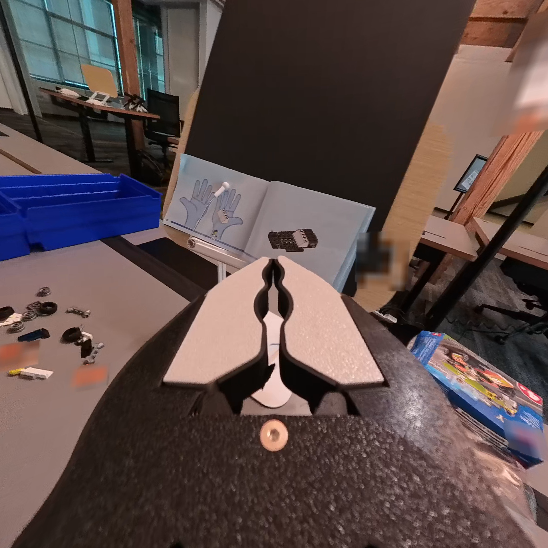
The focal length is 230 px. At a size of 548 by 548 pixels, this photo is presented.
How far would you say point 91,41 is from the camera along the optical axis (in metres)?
4.885

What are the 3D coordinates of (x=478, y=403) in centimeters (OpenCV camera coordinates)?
(30.5, 19.3, 34.3)

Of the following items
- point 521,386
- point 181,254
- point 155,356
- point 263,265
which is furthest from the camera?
point 181,254

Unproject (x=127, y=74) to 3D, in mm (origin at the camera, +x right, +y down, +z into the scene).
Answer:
(-2220, -3020, 3483)

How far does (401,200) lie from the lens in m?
0.262

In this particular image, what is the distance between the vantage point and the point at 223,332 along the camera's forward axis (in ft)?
0.258

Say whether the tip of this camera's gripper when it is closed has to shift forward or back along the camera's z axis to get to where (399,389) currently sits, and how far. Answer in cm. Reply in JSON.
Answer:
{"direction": "back", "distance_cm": 8.2}

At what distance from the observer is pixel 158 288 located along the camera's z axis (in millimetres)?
477

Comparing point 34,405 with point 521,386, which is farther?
point 521,386

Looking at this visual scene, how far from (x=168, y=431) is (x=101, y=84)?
362.4cm

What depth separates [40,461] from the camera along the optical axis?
233mm

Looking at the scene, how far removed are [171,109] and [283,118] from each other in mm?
4437

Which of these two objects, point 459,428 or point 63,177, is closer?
point 459,428

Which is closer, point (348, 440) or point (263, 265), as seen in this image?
point (348, 440)

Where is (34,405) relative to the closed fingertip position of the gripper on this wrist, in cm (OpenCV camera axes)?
(-28.2, 16.2, 12.6)

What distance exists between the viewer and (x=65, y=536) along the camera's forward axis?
0.038m

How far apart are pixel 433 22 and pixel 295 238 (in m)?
0.269

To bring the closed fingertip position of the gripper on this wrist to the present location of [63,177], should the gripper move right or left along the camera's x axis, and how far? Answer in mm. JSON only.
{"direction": "left", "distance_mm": 564}

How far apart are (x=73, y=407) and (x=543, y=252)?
1.960 metres

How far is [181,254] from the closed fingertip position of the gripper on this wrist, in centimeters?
51.5

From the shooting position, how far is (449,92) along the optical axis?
4124mm

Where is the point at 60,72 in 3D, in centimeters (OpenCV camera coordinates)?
(-444.4, -418.8, 478.9)

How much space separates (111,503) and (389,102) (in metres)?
0.355

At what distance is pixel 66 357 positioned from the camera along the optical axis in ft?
1.059

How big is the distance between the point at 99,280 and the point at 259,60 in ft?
1.535

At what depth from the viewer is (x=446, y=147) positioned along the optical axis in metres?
0.249

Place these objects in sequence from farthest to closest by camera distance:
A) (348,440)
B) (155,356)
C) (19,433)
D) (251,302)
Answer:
1. (19,433)
2. (251,302)
3. (155,356)
4. (348,440)
